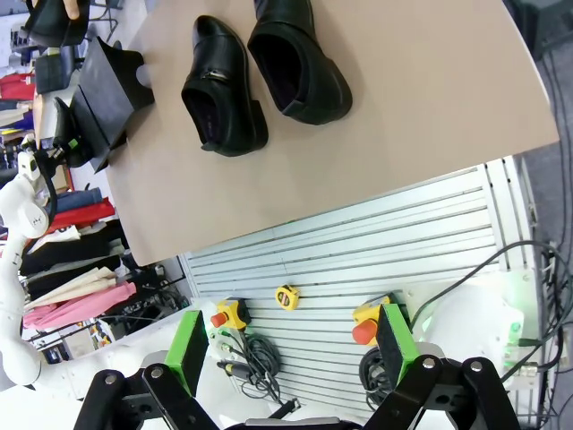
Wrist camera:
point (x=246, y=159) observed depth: 21.7 inches
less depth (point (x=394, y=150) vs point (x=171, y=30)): Point (x=394, y=150)
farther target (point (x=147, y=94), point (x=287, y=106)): Point (x=147, y=94)
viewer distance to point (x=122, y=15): 100.6 inches
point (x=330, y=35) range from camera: 14.9 inches
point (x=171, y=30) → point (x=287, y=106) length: 17.5 inches
